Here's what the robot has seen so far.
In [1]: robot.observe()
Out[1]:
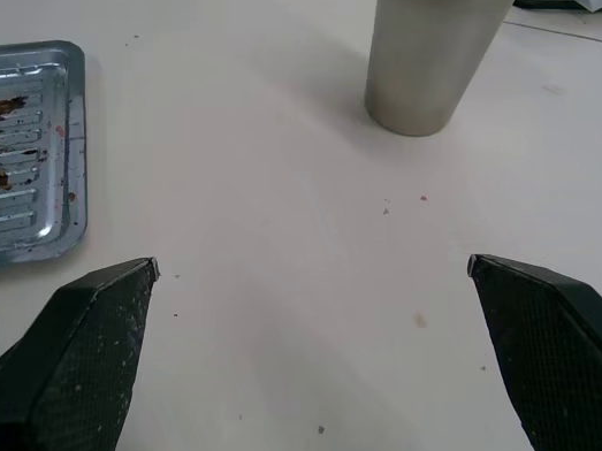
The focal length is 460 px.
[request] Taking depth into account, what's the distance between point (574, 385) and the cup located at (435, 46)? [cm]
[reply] 18.2 cm
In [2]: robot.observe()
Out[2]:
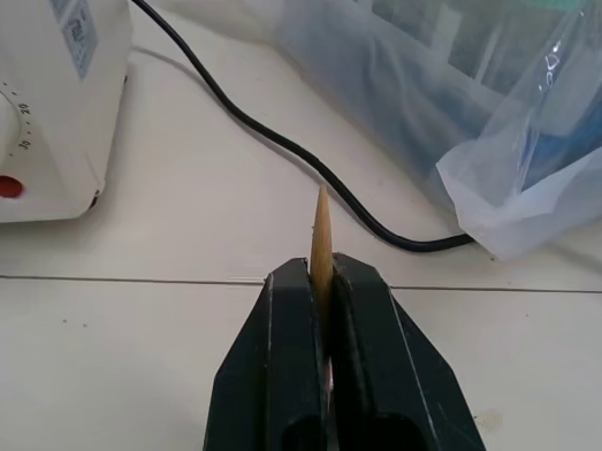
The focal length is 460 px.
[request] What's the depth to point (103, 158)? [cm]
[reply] 23.2 cm
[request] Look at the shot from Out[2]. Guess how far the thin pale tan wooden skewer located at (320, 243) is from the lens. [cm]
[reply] 9.0 cm
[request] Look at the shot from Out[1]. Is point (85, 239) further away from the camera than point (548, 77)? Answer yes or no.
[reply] No
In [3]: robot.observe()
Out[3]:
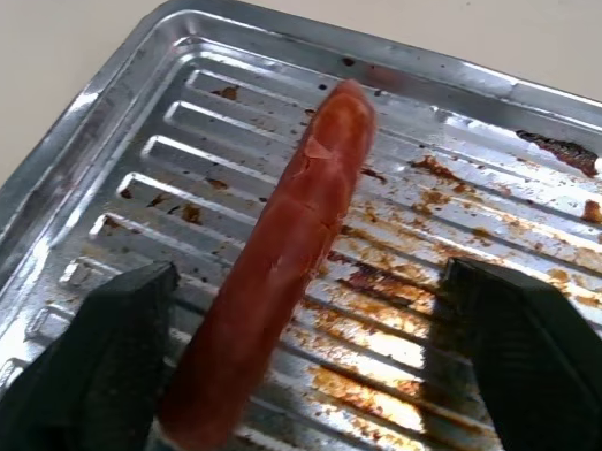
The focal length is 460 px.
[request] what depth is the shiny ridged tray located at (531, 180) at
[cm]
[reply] 12.5 cm
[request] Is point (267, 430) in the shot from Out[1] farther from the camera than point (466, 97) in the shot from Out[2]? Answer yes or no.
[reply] No
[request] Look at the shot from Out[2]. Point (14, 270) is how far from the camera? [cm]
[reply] 22.1 cm
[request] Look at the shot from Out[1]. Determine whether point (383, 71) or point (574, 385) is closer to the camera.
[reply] Point (574, 385)
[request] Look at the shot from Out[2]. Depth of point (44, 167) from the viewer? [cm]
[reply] 19.6 cm
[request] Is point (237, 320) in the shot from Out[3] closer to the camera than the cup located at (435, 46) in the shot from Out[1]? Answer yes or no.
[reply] Yes
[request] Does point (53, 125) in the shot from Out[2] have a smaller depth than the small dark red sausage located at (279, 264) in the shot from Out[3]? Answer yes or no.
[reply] No
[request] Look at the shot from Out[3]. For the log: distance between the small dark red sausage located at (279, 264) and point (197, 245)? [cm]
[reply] 3.2 cm
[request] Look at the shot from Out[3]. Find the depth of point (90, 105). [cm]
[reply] 12.7 cm
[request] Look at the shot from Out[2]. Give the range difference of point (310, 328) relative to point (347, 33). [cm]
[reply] -26.1 cm
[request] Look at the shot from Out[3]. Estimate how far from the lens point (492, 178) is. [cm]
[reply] 12.6 cm
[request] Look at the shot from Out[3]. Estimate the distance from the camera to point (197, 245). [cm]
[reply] 11.8 cm
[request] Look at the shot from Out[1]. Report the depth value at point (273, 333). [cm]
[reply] 17.5 cm
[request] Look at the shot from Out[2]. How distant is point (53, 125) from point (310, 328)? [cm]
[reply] 16.9 cm
